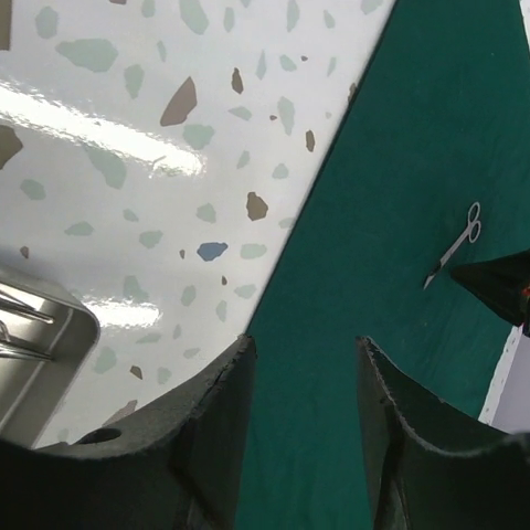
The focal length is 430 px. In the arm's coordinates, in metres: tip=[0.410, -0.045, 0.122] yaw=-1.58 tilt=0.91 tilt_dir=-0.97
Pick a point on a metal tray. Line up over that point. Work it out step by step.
Metal tray: at (35, 353)
Going straight down, the gripper lands at: (152, 261)
Error right in the picture: about -0.060 m
Error up in the picture: about -0.026 m
Picture right, in the arm's axes = (cos(yaw), sin(yaw)) = (cos(-1.58), sin(-1.58)) = (-0.009, -1.000)
Picture up, in the arm's axes = (-sin(yaw), cos(yaw)) = (1.000, -0.009)
Move = error right * picture right + error up * picture up = -0.060 * (-0.009, -1.000) + (-0.026) * (1.000, -0.009) = (-0.025, 0.060) m
Goal = tip + move = (0.410, -0.045) + (-0.025, 0.060) = (0.385, 0.015) m
Length of the move = sqrt((-0.025)^2 + 0.060^2) = 0.065 m
Lined up to begin with (within 0.02 m)? 0.065 >= 0.02, so no
